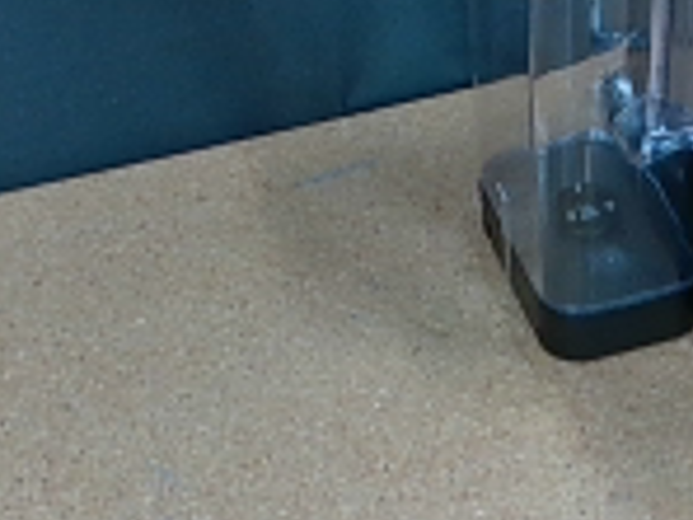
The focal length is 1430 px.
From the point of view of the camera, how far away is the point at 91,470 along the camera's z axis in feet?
2.004

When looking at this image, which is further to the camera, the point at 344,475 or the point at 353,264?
the point at 353,264

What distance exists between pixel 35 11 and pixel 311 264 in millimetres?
178

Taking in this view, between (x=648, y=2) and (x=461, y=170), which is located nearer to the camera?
(x=648, y=2)

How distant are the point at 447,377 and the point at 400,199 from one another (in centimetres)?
12.5

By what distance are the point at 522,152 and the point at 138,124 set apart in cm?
25.1

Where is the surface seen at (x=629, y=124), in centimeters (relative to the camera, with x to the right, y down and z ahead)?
(10.2, -4.9, 51.2)

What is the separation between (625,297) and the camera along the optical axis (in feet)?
2.003

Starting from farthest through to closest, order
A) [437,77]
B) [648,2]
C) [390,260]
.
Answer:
[437,77], [390,260], [648,2]

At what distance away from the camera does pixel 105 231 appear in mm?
724

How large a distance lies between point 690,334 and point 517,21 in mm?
169

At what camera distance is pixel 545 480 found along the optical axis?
1.896 ft

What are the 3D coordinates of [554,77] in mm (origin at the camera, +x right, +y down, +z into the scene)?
(77, -68, 530)

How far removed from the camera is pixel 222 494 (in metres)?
0.593

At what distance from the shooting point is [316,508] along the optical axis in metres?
0.581

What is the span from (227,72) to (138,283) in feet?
0.422

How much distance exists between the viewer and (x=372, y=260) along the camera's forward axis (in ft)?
2.258

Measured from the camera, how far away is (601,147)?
55.7cm

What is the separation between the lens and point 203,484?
0.598m

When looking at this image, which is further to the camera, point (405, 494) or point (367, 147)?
point (367, 147)

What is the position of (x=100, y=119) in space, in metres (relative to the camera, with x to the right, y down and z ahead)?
(-0.124, -0.071, 0.755)

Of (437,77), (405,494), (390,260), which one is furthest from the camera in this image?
(437,77)

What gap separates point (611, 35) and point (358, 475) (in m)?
0.208
